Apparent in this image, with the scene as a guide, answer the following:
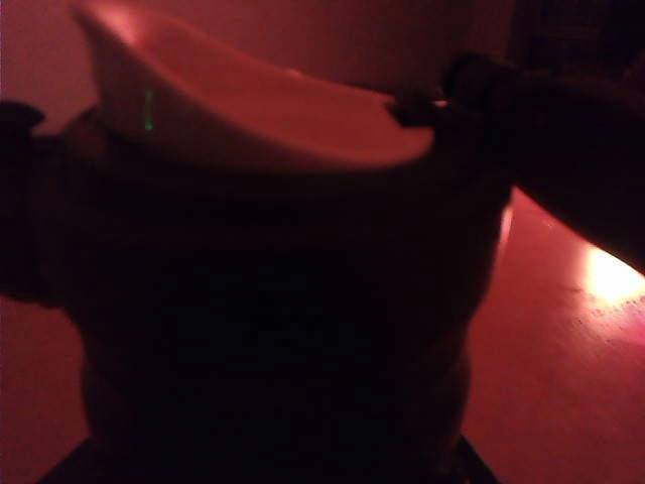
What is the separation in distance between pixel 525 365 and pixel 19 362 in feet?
1.534

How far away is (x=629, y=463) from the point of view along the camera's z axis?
34.5 centimetres

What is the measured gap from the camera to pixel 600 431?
0.374 metres

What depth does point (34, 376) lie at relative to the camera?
395 millimetres

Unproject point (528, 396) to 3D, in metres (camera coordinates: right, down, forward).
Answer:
(0.176, 0.137, 0.406)

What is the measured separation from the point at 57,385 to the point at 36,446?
0.065 meters

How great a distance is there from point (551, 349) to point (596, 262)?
0.866 ft

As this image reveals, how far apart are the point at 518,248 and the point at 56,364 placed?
612 millimetres

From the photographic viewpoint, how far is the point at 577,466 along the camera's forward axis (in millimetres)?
341

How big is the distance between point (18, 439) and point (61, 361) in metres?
0.088

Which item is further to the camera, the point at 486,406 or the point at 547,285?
the point at 547,285

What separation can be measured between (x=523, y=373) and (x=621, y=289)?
25.8cm

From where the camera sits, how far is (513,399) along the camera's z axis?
402 mm

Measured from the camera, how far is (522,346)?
1.551 ft

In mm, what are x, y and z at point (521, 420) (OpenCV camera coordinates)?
(159, 149, 380)

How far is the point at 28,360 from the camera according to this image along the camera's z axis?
16.27 inches

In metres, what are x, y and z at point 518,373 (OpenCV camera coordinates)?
(0.179, 0.125, 0.434)

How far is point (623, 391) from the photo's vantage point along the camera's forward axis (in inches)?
16.43

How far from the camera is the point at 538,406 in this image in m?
0.396

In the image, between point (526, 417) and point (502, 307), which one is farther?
point (502, 307)

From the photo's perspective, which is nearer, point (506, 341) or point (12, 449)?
point (12, 449)
